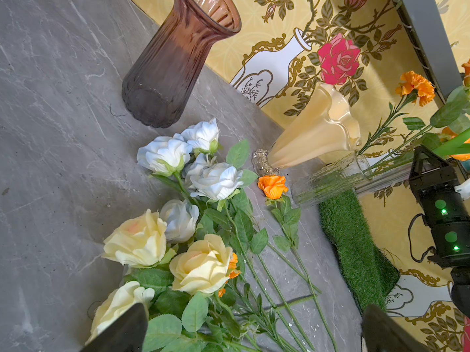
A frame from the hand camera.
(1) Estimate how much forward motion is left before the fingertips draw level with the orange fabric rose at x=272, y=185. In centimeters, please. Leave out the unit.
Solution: 41.8
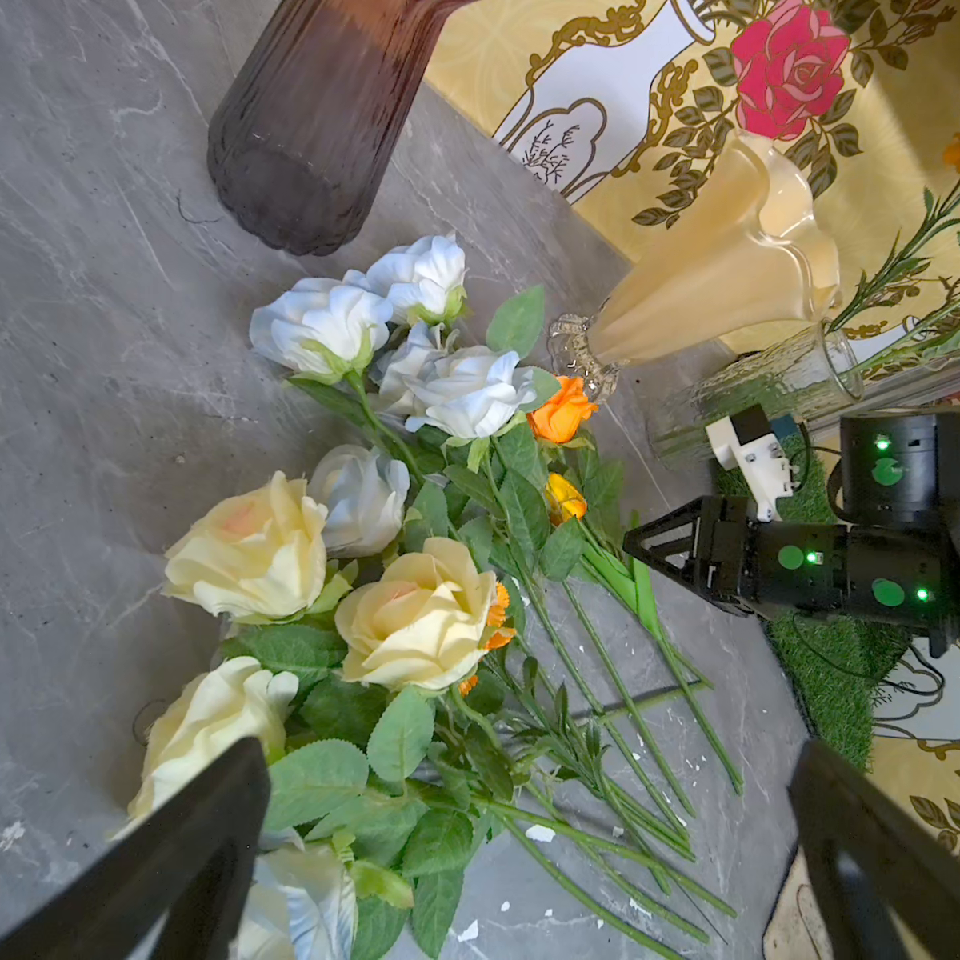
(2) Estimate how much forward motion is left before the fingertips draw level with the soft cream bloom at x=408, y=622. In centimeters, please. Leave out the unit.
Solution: 12.6
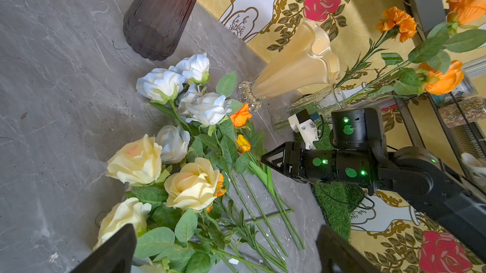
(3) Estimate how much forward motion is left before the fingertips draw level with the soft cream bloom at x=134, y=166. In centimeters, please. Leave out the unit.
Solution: 12.1
